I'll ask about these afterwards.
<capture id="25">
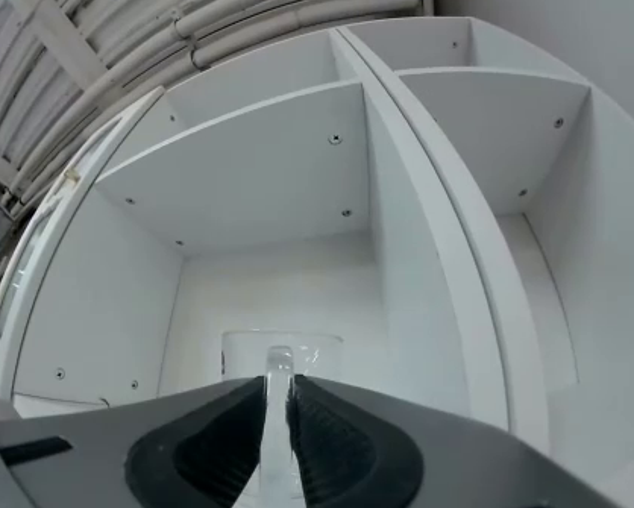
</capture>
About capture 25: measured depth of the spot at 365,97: 196 mm
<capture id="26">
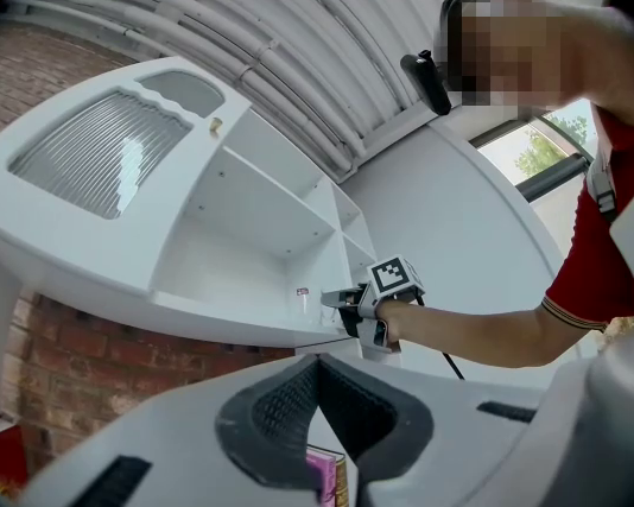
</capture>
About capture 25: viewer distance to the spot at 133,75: 833 mm
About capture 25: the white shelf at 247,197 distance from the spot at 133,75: 1376 mm
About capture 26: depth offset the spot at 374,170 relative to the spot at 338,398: 1407 mm
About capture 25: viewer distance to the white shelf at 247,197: 310 mm
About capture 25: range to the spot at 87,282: 224 mm
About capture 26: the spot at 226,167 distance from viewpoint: 357 mm
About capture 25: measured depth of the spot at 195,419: 57 mm
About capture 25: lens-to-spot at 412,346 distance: 165 mm
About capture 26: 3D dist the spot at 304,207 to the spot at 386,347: 384 mm
